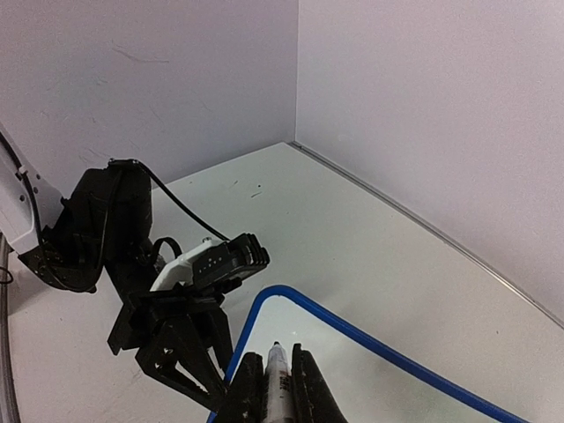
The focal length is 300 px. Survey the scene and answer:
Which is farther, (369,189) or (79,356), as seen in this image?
(369,189)

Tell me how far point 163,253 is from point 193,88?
0.34 m

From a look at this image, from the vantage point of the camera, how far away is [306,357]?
0.273ft

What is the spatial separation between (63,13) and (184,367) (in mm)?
549

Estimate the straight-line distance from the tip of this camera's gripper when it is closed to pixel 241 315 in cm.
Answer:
30.6

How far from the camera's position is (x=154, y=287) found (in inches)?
8.69

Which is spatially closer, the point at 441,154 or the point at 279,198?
the point at 441,154

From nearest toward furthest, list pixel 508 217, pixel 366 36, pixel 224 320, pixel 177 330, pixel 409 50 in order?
pixel 177 330 → pixel 224 320 → pixel 508 217 → pixel 409 50 → pixel 366 36

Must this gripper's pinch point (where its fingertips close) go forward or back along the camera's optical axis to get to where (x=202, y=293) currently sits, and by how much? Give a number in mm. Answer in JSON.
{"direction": "forward", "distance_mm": 133}

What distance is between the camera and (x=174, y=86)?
21.63 inches

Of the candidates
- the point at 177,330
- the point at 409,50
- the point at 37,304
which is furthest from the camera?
the point at 409,50

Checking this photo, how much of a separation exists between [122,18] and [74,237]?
16.43 inches

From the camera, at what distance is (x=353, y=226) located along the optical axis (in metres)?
0.53

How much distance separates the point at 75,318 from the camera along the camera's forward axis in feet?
1.18

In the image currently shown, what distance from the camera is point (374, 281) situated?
428 mm

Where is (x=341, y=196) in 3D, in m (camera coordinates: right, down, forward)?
(0.131, -0.032, 0.596)

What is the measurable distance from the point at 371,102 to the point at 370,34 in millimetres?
139

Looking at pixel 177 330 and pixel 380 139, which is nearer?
pixel 177 330

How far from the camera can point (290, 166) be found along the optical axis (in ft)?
2.25

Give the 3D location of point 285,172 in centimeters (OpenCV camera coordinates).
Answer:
(2.1, -8.8, 66.9)

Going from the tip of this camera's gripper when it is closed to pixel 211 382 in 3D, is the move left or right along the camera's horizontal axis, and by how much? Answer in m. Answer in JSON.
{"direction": "left", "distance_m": 0.049}

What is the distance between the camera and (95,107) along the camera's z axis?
471 mm

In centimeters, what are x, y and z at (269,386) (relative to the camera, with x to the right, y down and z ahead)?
(-0.2, 4.8, 7.4)

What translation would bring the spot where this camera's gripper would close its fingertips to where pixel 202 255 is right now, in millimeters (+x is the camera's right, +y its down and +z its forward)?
(-54, -21, 116)

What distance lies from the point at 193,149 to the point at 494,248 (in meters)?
0.65

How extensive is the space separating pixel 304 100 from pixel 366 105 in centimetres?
20.0

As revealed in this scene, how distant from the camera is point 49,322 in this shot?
347 mm
